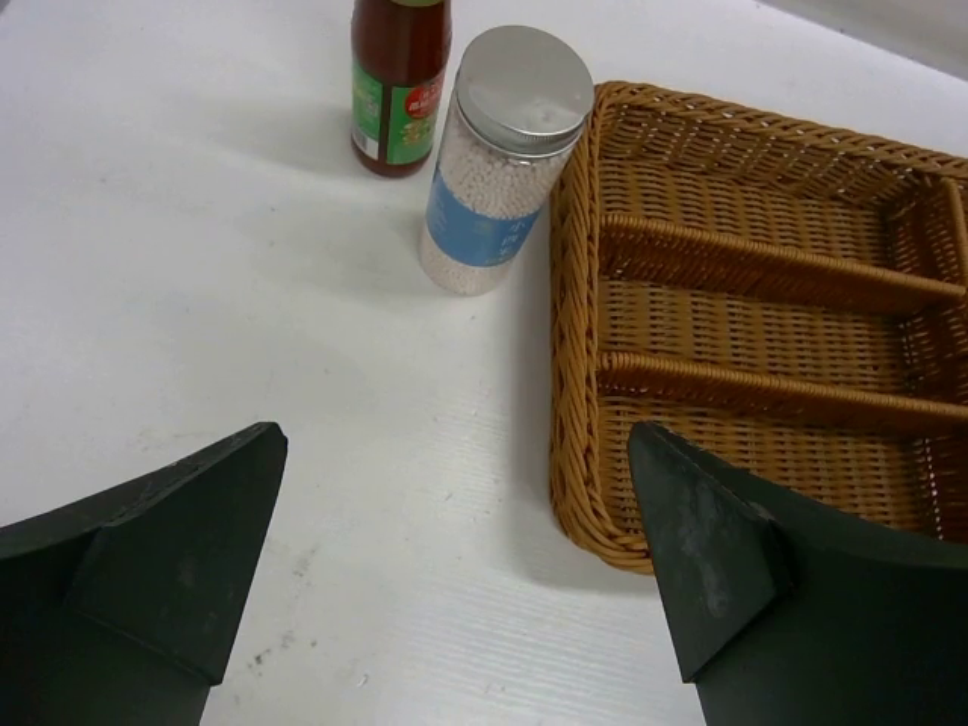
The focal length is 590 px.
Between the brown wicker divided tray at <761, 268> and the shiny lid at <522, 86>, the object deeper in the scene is the brown wicker divided tray.
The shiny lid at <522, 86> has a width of 56mm.
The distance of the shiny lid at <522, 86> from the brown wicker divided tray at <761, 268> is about 210mm.
